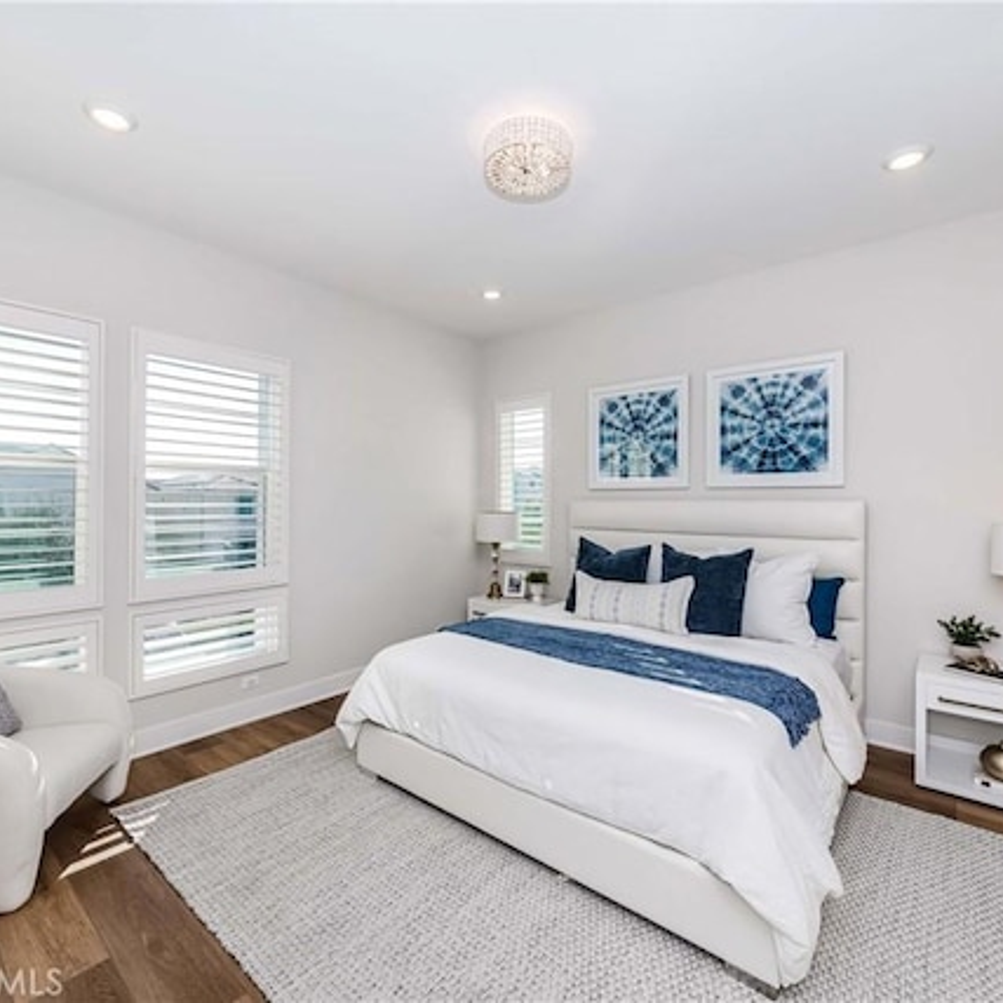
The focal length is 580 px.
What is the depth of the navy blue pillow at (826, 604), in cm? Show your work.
Endpoints: (830, 576), (819, 639)
True size ≈ 33.5 cm
Apparent size = √((830 − 819)² + (639 − 576)²) = 64 px
Depth = focal length × true size / apparent size = 580 × 33.5 / 64 = 303.6 cm
